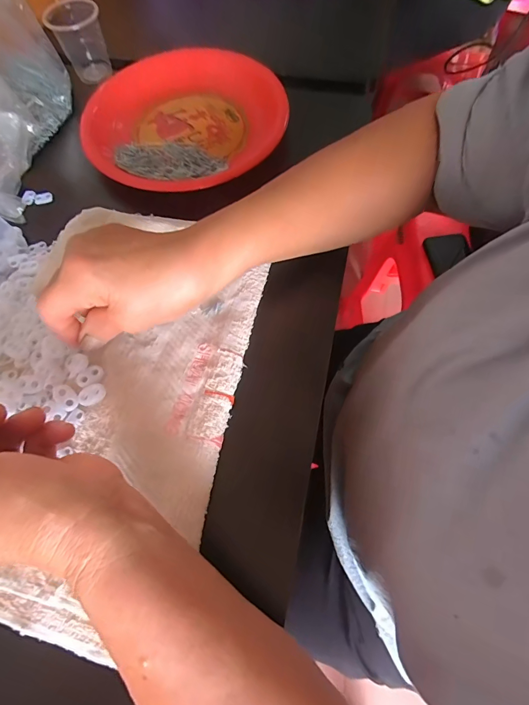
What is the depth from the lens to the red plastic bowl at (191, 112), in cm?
39.7
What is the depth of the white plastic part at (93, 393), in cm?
29.1
